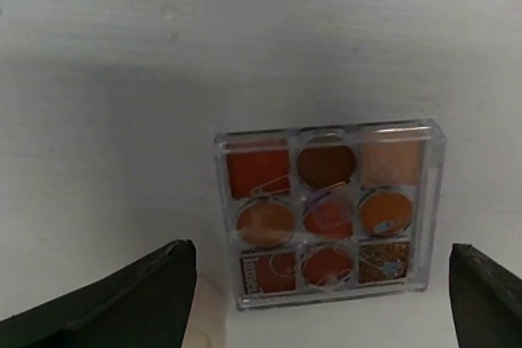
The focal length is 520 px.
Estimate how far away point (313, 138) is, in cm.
15.9
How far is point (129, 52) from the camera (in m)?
0.142
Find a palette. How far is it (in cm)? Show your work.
Position in the image: (329, 207)
Edge pixels: (225, 222), (436, 202)
Size in the image = √((436 - 225)² + (222 - 202)²) = 212 px
Physical size ≈ 7.3 cm
Depth = focal length × physical size / size in the image = 520 × 7.3 / 212 = 17.9 cm
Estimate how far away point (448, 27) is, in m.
0.152
